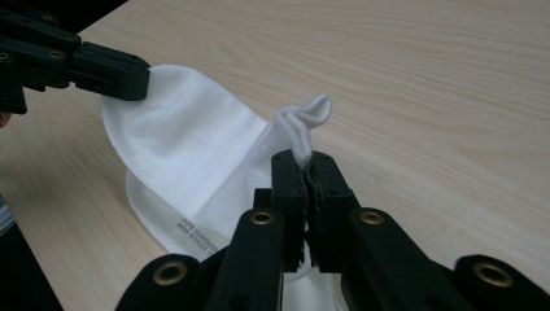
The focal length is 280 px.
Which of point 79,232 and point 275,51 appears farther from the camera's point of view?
point 275,51

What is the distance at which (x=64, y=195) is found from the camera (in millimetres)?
240

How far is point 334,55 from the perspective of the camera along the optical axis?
0.890 feet

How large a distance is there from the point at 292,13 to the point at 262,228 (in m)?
0.319

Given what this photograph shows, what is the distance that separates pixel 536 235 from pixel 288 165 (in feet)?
0.518

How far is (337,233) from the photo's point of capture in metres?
0.075

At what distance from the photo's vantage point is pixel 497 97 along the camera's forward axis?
8.20 inches

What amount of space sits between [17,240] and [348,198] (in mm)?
287

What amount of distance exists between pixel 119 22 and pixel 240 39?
8.48 inches

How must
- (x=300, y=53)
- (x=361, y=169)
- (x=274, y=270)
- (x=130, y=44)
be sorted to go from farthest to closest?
(x=130, y=44) > (x=300, y=53) > (x=361, y=169) > (x=274, y=270)

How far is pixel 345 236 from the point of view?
2.87 inches

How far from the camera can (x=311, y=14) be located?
317mm

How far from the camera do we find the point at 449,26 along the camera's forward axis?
0.861 feet

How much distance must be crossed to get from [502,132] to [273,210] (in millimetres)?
198

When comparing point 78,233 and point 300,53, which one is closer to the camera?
point 78,233

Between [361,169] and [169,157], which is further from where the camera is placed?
[361,169]

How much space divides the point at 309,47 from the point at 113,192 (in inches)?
8.88

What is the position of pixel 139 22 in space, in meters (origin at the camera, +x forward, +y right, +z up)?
(0.394, -0.190, 0.187)

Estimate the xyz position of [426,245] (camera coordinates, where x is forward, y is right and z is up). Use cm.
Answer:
(16.2, 8.8, -5.2)

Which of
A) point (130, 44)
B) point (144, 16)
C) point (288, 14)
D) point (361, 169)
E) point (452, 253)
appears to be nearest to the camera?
point (452, 253)

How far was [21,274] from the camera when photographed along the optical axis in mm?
210

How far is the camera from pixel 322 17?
0.311 metres

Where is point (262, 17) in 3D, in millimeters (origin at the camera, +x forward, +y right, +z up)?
(336, -14, 165)
